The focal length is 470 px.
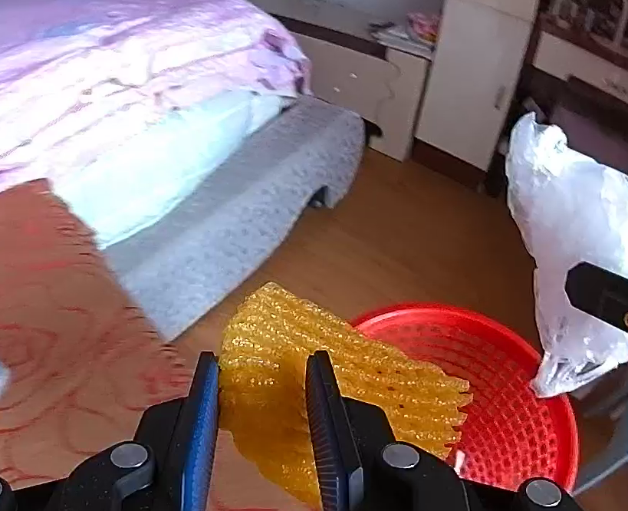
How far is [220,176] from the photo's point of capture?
37.57 inches

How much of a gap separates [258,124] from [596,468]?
100.9cm

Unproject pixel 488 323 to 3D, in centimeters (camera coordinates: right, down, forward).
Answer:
(14.2, 5.4, 36.3)

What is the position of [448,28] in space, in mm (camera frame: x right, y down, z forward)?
(429, -692, 1299)

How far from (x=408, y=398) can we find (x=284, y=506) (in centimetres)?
10.6

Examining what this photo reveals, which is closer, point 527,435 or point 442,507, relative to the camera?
point 442,507

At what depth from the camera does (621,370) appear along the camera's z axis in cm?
84.3

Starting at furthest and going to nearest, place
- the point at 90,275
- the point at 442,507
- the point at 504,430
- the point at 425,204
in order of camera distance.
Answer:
the point at 425,204, the point at 504,430, the point at 90,275, the point at 442,507

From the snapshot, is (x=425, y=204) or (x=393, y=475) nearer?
(x=393, y=475)

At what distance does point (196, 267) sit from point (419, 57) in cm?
100.8

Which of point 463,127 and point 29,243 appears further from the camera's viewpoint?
point 463,127

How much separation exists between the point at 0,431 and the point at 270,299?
6.91 inches

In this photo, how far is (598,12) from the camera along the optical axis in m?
1.199

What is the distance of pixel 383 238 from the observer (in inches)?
51.69

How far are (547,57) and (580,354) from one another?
1292mm

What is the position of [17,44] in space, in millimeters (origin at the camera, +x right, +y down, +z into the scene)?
(-523, -386, 665)

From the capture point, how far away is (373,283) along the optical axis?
3.860 ft

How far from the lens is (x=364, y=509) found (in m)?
0.069

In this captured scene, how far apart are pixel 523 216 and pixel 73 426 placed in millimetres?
231

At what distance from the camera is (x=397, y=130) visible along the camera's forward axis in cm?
160.8

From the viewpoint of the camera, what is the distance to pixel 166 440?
0.265 feet

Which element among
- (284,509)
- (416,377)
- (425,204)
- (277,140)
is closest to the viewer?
(416,377)

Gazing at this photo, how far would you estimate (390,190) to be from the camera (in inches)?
59.09
